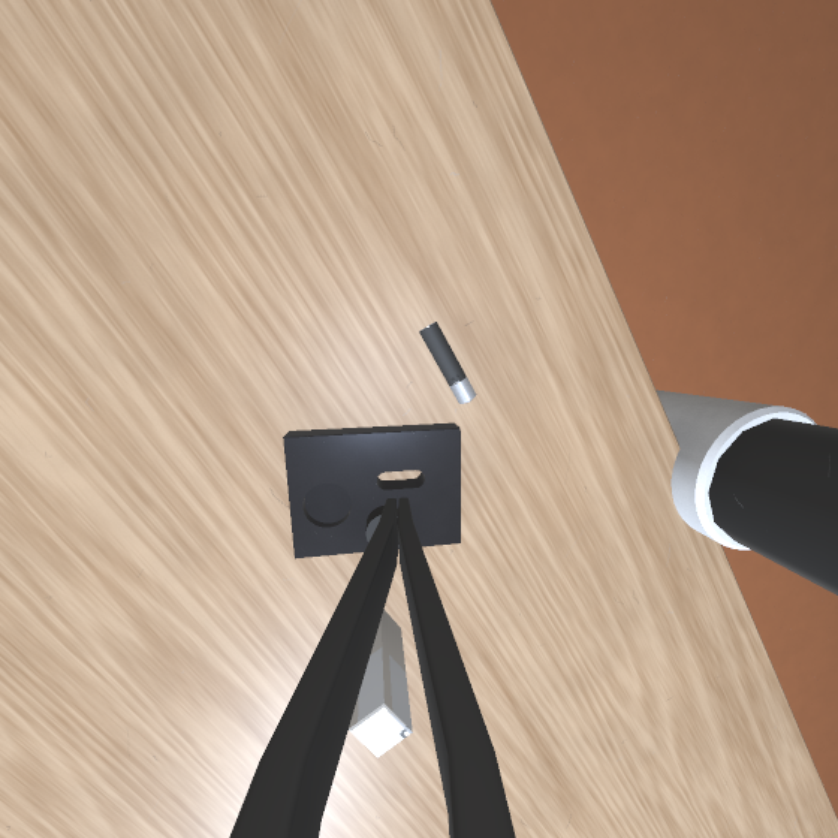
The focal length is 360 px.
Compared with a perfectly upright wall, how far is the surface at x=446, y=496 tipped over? 90 degrees.
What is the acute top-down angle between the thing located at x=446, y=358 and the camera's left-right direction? 60 degrees.
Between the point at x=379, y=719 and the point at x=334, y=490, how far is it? 10.2 centimeters.
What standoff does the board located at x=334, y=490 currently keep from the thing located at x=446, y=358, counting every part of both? 1.1 centimeters.
